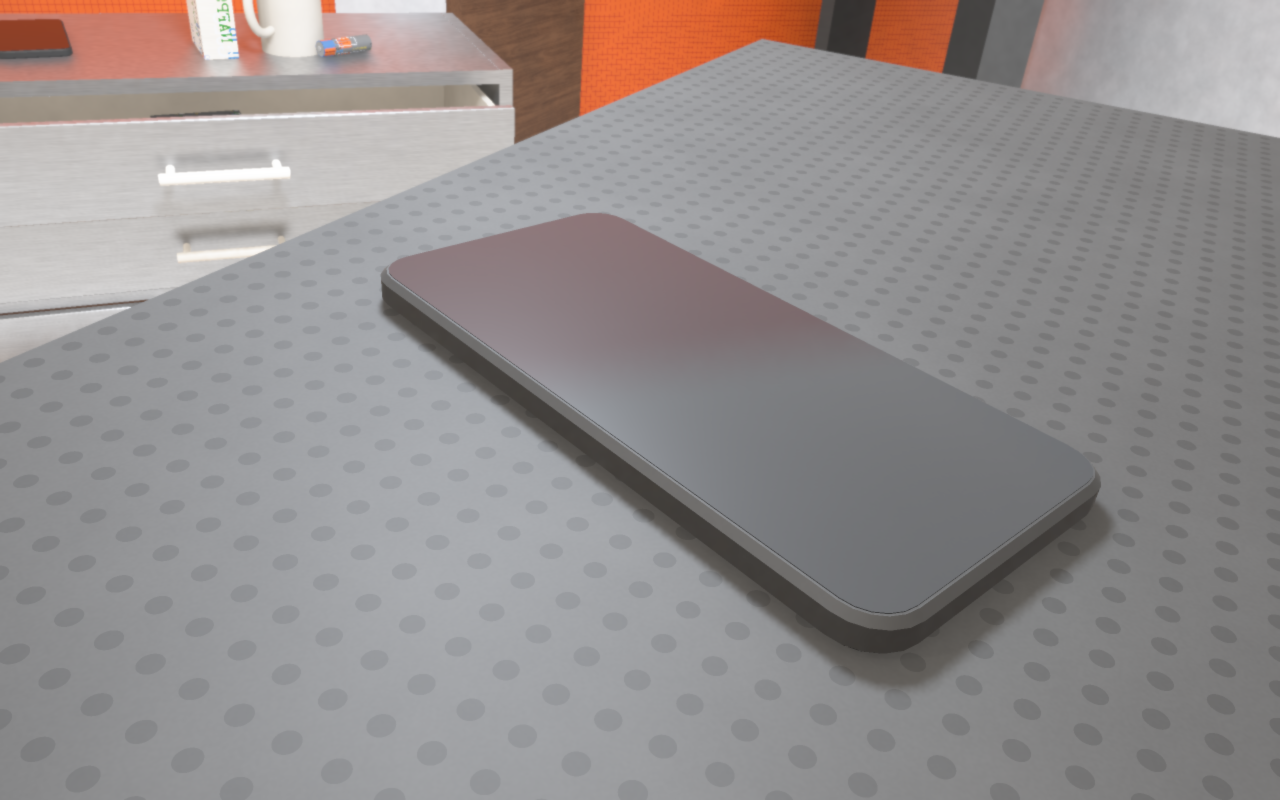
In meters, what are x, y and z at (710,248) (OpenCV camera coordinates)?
(0.020, -0.044, 0.291)

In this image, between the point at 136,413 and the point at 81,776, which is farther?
the point at 136,413

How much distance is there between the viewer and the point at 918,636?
15.8 centimetres

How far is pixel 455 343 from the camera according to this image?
0.223 m

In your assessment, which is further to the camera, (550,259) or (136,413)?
(550,259)

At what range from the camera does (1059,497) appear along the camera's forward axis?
0.185m

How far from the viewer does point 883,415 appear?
0.204 metres

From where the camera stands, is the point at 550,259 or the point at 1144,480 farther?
the point at 550,259

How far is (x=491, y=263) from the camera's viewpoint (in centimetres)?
25.2

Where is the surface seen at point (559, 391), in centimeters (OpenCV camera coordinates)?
(-1.6, -0.2, 20.3)

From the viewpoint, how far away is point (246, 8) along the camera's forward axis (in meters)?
1.092

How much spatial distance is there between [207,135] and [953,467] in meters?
0.990

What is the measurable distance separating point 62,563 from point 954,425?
0.164 metres

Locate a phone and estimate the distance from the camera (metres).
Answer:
(754, 422), 0.198 metres

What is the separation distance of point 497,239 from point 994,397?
131 mm

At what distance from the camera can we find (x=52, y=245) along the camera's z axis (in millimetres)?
1074

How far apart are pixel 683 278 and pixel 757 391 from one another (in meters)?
0.055

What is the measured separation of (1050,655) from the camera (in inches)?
6.36
